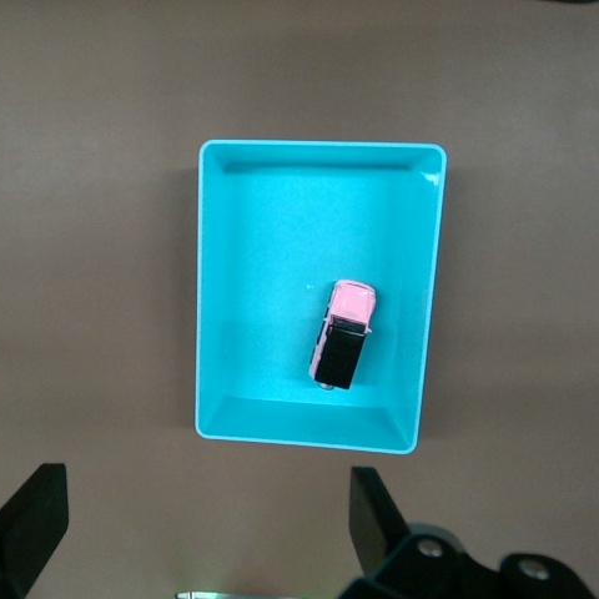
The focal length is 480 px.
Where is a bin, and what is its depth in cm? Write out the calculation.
Position in the image: (207, 286)
Edges: (198, 293), (432, 299)
Span in the image = √((432 − 198)² + (299 − 293)²) = 234 px
Real span ≈ 24.3 cm
Depth = focal length × real span / span in the image = 480 × 24.3 / 234 = 49.8 cm
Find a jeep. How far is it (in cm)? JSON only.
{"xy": [345, 333], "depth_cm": 54.9}
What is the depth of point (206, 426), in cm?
55.2
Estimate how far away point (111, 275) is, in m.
0.62
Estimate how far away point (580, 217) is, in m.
0.55
